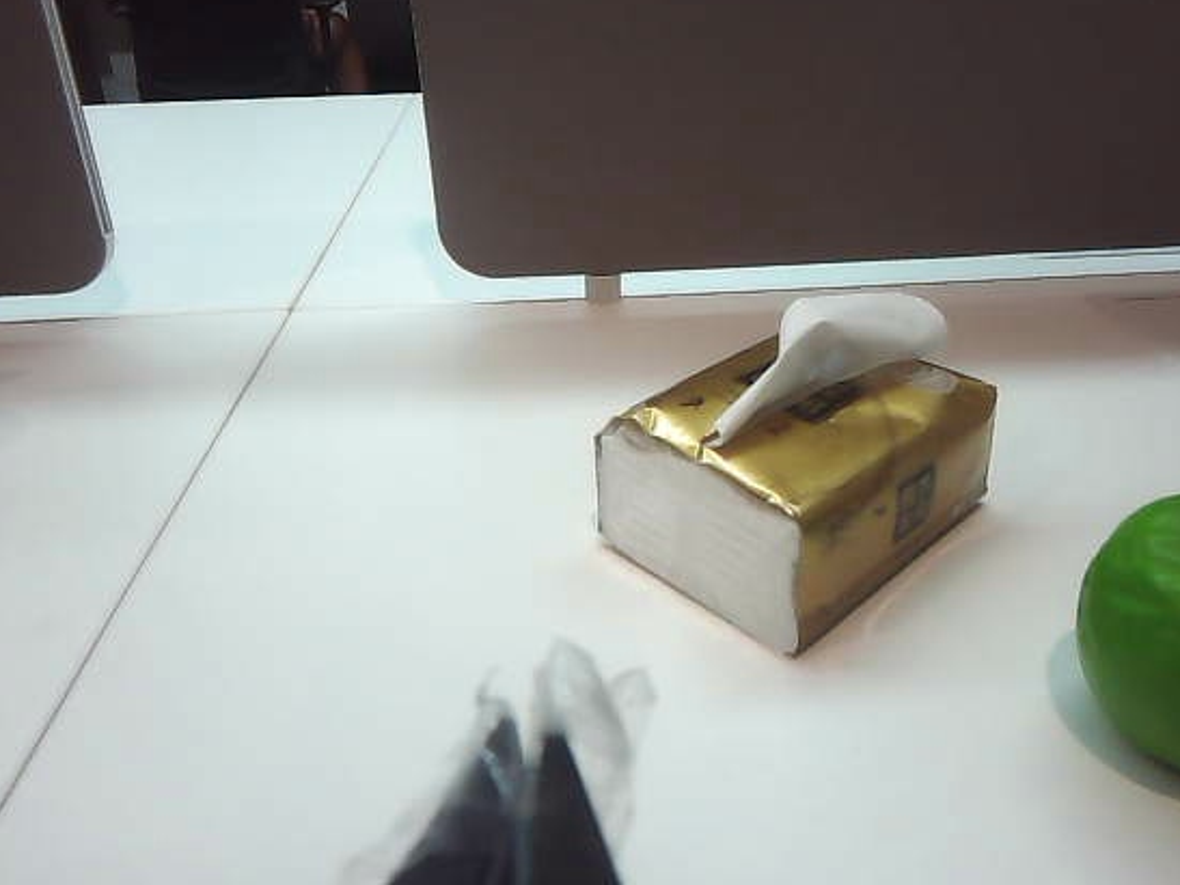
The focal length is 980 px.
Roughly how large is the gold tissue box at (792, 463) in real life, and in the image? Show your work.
Real span ≈ 13.8 cm
Edge pixels: (660, 575), (917, 360)
Apparent span = √((917 − 660)² + (575 − 360)²) = 335 px
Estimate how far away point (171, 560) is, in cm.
39.7
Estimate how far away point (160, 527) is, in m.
0.418
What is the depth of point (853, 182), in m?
0.602
